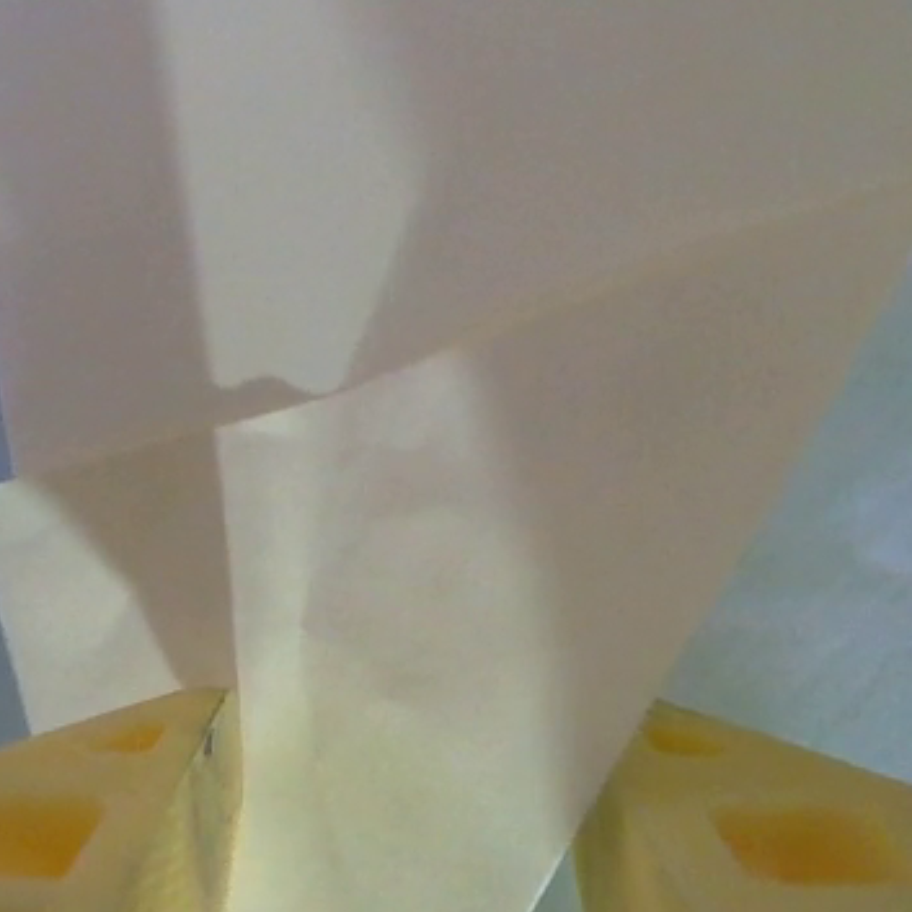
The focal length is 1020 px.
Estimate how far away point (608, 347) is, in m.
0.104
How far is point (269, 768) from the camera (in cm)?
10.6
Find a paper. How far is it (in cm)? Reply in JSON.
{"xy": [450, 125], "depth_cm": 11.0}
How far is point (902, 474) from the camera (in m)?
0.099
